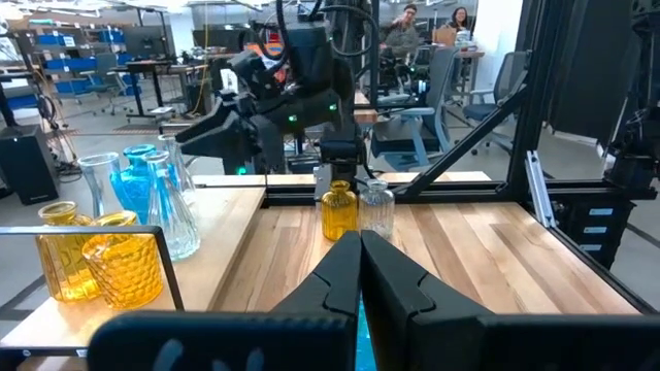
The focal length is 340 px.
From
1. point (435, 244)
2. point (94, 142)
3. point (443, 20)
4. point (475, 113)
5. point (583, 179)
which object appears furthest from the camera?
point (443, 20)

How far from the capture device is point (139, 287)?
381mm

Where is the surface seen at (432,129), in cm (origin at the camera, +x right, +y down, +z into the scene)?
(63.3, -37.2, 210.2)

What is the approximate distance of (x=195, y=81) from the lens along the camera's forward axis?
195.44 inches

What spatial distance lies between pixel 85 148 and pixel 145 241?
415.1cm

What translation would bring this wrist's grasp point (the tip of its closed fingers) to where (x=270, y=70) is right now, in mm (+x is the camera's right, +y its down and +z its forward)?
(-81, -156, 277)

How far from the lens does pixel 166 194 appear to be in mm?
450

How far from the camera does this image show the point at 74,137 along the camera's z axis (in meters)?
4.00

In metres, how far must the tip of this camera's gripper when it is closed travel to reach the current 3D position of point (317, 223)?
0.54

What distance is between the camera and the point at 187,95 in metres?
4.92

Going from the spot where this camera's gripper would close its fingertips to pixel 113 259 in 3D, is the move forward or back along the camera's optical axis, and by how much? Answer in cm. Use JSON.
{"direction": "forward", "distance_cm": 25.1}

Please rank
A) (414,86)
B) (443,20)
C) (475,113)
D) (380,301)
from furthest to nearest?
(443,20)
(475,113)
(414,86)
(380,301)

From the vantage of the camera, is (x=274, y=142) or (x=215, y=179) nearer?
(x=274, y=142)

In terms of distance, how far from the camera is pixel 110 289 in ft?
1.22

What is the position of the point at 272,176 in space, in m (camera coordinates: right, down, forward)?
(-0.147, -0.029, 0.830)

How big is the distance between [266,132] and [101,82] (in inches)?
228.30

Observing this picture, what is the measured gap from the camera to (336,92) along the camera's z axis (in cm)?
47.4

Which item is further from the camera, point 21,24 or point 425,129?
point 21,24

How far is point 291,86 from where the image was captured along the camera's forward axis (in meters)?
0.42

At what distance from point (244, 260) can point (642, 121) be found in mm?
756

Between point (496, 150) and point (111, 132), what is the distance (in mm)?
4687

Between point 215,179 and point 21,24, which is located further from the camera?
point 21,24

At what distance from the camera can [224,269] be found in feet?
1.46

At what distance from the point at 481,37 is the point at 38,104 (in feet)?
17.18

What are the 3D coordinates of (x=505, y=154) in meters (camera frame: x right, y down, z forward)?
(1.817, -0.360, 3.477)

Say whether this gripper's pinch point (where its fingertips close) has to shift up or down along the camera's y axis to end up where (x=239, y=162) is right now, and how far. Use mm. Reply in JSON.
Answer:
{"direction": "up", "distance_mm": 51}

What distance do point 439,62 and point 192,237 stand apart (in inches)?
66.77
